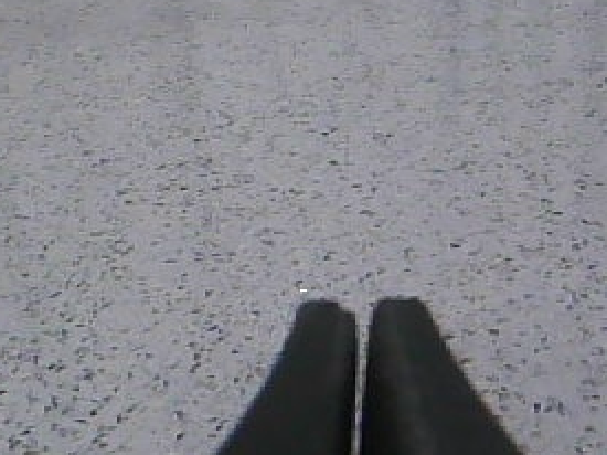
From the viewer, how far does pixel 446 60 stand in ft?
1.385

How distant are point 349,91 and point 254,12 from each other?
0.109 meters

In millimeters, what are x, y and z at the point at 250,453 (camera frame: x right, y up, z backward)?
(-4, -16, -83)

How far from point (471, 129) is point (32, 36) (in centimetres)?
22.5

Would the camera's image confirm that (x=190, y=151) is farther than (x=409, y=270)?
Yes

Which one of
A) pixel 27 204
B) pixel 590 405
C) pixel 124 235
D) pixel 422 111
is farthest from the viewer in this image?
pixel 422 111

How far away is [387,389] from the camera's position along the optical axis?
96 millimetres

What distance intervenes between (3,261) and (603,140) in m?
0.189

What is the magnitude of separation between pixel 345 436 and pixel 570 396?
0.549ft

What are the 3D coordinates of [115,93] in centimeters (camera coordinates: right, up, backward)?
(-7.3, 5.2, -42.6)

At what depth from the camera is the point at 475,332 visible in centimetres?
27.1

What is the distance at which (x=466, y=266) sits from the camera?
297 millimetres

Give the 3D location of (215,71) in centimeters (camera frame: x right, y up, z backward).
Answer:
(-3.6, 6.2, -43.6)

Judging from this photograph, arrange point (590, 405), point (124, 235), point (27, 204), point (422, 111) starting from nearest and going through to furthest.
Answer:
point (590, 405)
point (124, 235)
point (27, 204)
point (422, 111)

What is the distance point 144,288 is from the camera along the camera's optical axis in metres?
0.304

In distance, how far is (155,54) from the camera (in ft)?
1.508

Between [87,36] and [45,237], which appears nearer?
[45,237]

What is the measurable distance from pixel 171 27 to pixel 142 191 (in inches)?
6.04

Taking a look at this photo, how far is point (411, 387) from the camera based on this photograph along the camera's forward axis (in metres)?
0.094

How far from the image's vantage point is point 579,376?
254 mm

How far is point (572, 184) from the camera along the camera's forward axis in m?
0.329

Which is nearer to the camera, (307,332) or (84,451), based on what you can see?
(307,332)

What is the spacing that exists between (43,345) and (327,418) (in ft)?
0.687
